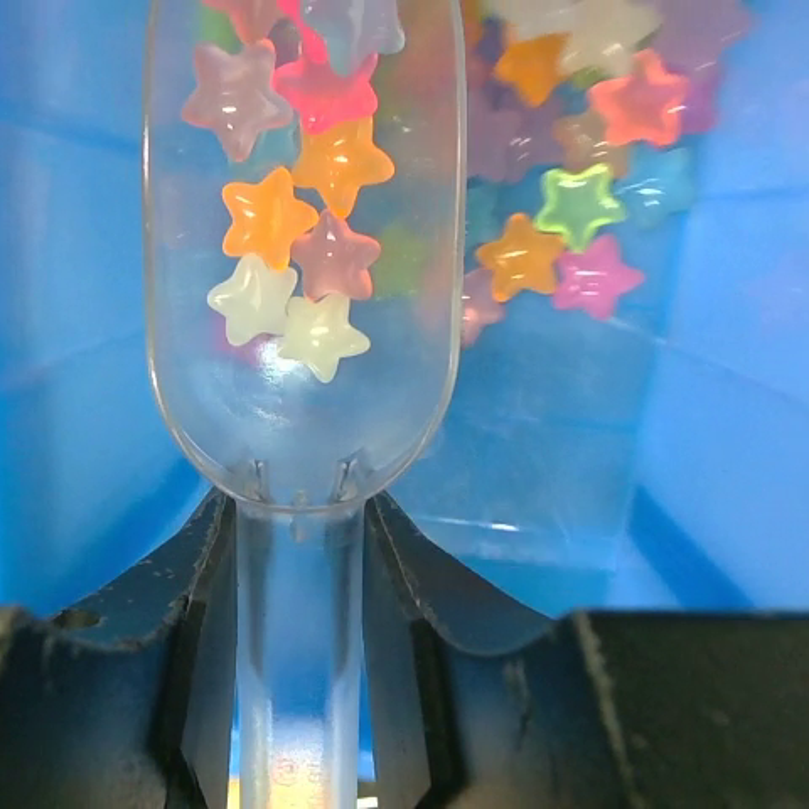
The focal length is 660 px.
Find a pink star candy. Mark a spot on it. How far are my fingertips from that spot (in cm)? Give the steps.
Where the fingertips would meet: pixel (302, 498), depth ≈ 14.9 cm
Pink star candy: pixel (597, 277), depth ≈ 18.2 cm
Forward = object depth - fingertip depth = 18.2 - 14.9 = 3.3 cm
Right of the fingertips ≈ 8.1 cm
Down from the fingertips ≈ -5.7 cm
Distance = √(forward² + right² + down²) = √(3.3² + 8.1² + (-5.7)²) = 10.4 cm
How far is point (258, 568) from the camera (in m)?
0.122
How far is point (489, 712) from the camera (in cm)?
5.0
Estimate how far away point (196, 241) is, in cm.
12.2
